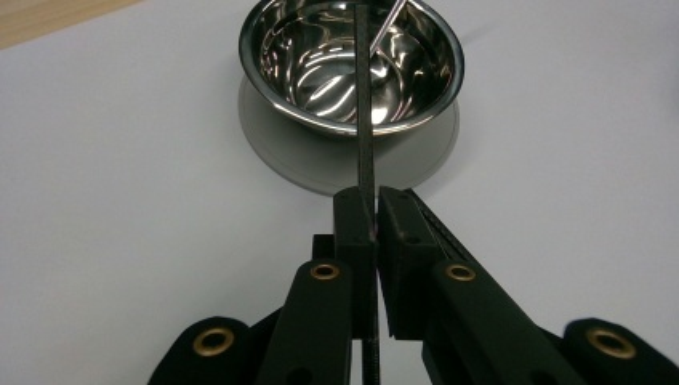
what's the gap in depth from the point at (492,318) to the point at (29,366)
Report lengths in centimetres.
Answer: 11 cm
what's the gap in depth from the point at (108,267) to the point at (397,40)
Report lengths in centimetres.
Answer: 6 cm
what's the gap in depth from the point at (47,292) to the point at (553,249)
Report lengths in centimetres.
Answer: 4 cm
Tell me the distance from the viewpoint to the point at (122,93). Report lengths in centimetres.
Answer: 24 cm
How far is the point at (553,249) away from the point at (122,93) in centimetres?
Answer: 30 cm
